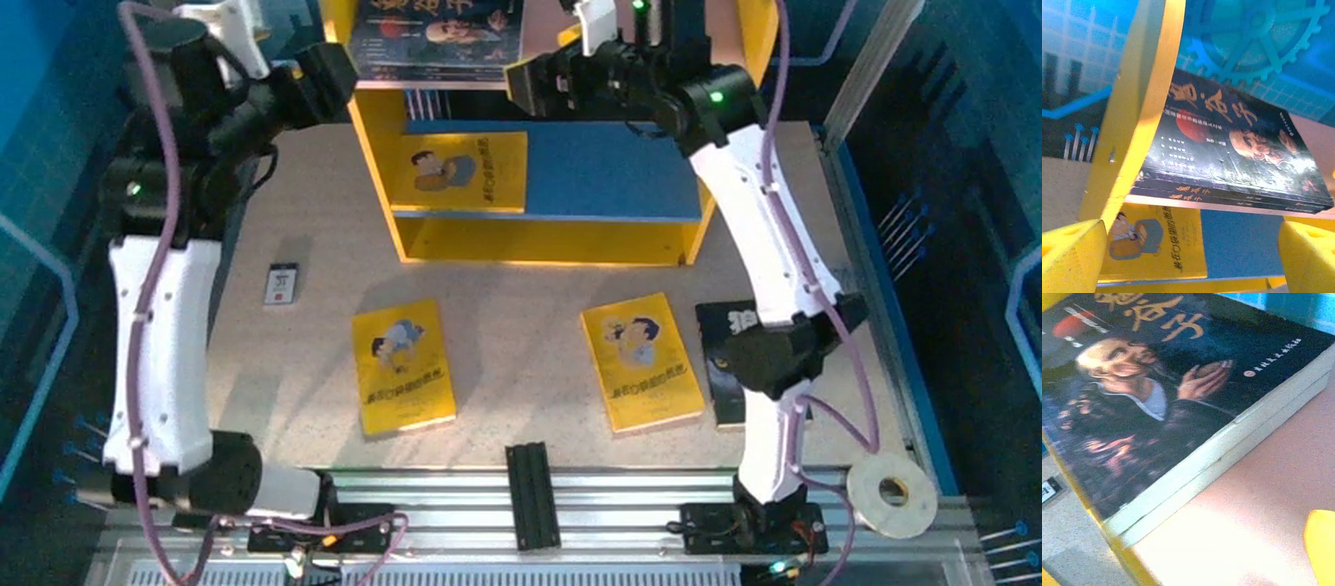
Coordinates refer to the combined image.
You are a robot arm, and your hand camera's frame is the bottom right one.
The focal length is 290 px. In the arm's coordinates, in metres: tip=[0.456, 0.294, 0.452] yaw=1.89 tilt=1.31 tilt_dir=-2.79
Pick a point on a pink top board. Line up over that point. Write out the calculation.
Pink top board: pixel (1258, 482)
Where the gripper would land: (1169, 567)
Error right in the picture ≈ 0.043 m
Error up in the picture ≈ 0.035 m
Picture right, in the arm's axes = (cos(yaw), sin(yaw)) = (cos(1.89), sin(1.89)) = (-0.314, 0.949)
Picture up, in the arm's axes = (-sin(yaw), cos(yaw)) = (-0.949, -0.314)
Move = error right × picture right + error up × picture up = 0.043 × (-0.314, 0.949) + 0.035 × (-0.949, -0.314) = (-0.047, 0.030) m
New position = tip + move = (0.456, 0.294) + (-0.047, 0.030) = (0.409, 0.324) m
Length of the move = √((-0.047)² + 0.030²) = 0.056 m
Already lined up (within 0.02 m)? 0.056 ≥ 0.02, so no
